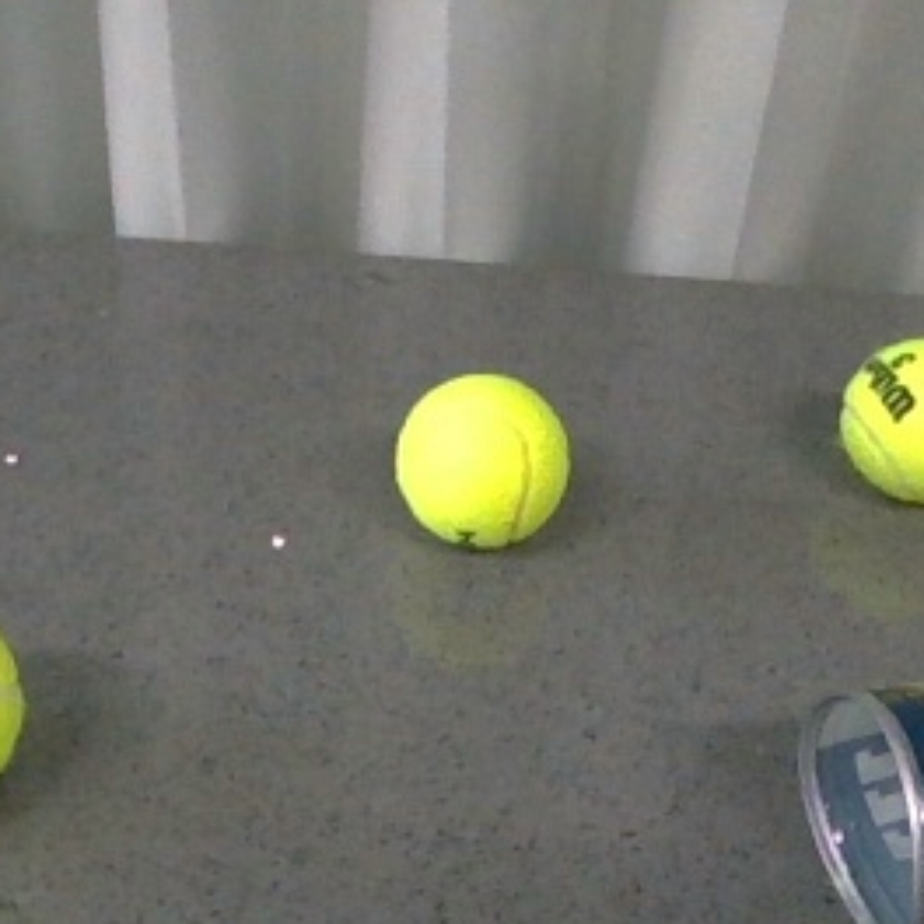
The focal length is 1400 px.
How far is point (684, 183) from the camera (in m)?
0.733
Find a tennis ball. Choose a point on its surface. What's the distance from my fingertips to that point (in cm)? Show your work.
Where the fingertips would meet: pixel (502, 661), depth ≈ 10.2 cm
Tennis ball: pixel (477, 442), depth ≈ 52.3 cm
Forward = object depth − fingertip depth = 52.3 − 10.2 = 42.1 cm
Right of the fingertips ≈ 2.8 cm
Down from the fingertips ≈ 0.7 cm
Distance = √(forward² + right² + down²) = √(42.1² + 2.8² + 0.7²) = 42.2 cm
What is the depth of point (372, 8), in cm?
69.9
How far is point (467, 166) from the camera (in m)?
0.732
